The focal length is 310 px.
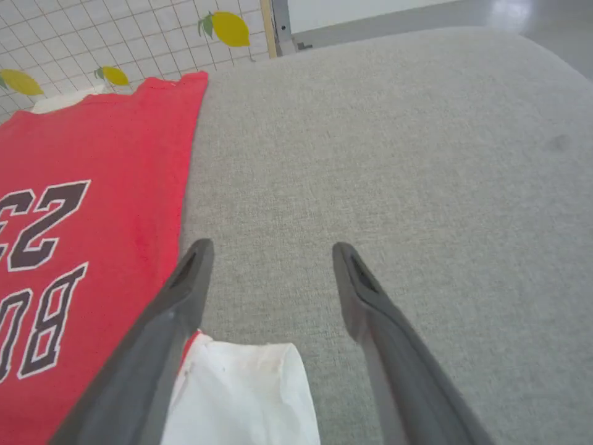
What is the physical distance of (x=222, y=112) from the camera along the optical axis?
0.927ft

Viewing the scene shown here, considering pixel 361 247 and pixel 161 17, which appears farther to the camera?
pixel 161 17

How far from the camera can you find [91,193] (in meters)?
0.233

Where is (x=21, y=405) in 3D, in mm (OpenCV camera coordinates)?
(-152, 102, 149)

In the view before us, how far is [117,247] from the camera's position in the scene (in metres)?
0.201

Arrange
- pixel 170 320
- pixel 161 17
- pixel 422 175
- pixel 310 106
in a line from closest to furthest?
pixel 170 320, pixel 422 175, pixel 310 106, pixel 161 17

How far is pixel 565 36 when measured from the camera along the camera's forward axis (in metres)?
0.946

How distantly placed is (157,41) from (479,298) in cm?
84.9

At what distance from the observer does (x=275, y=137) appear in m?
0.253

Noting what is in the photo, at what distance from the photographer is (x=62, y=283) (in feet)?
0.621

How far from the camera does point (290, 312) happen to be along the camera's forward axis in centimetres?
17.5

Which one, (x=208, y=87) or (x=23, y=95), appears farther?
(x=23, y=95)

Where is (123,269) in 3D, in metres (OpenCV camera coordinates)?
(-0.115, 0.032, 0.192)

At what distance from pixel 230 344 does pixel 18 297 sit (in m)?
0.158

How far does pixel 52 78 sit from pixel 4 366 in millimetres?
880

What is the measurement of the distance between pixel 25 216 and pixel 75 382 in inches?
6.14

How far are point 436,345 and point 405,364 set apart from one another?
0.109 meters

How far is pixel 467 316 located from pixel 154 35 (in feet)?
2.793

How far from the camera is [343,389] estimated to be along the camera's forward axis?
0.153m

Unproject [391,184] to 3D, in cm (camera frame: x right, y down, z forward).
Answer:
(6.6, -2.6, 22.0)

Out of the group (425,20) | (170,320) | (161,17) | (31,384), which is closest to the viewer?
(170,320)

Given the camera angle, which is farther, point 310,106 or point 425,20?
point 425,20

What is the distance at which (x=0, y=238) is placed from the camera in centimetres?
21.4
